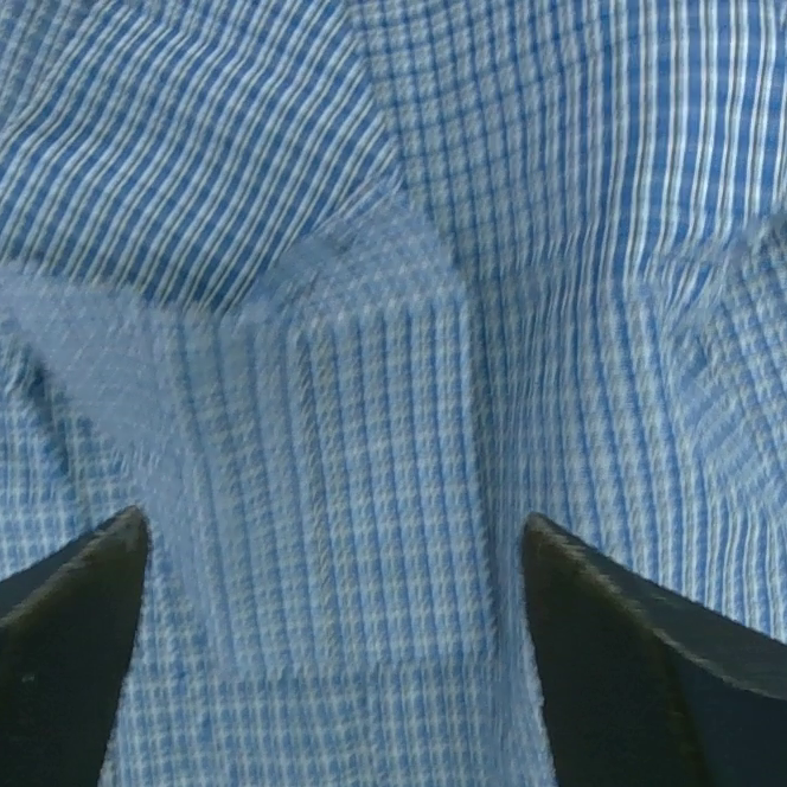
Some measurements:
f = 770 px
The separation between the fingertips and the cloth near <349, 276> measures 13 cm.
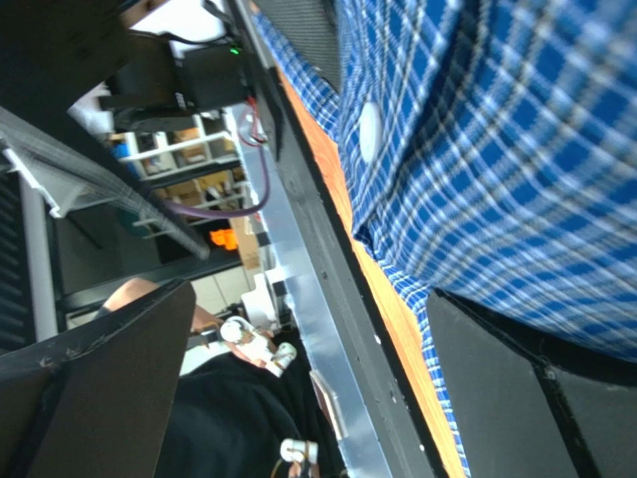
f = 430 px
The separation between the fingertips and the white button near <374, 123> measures 6 cm.
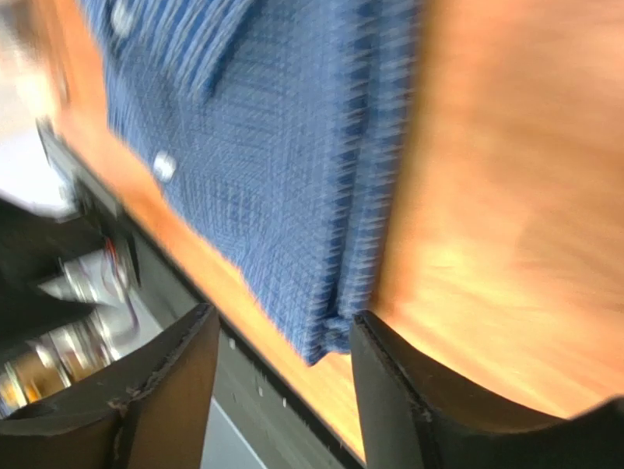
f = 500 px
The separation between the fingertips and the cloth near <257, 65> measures 10 cm.
